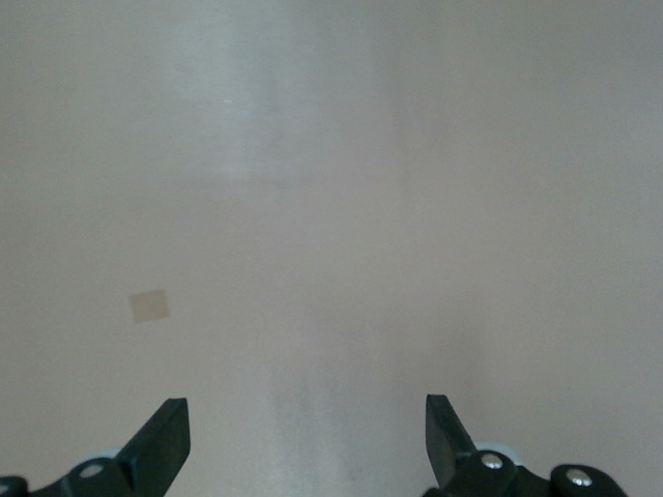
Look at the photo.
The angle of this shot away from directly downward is 3°.
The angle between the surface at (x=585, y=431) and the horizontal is 0°.
